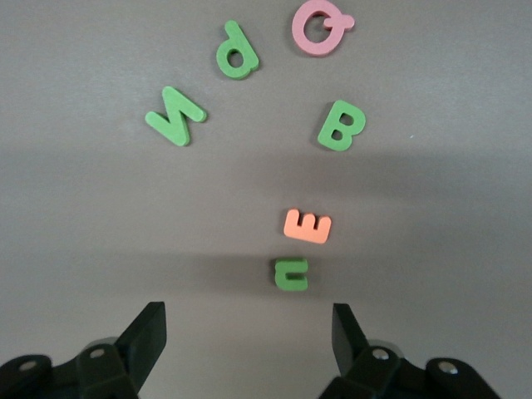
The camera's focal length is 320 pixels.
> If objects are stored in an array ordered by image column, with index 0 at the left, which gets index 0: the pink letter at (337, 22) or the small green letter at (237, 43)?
The small green letter
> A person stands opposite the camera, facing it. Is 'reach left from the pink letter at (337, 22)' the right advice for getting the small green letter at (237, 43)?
No
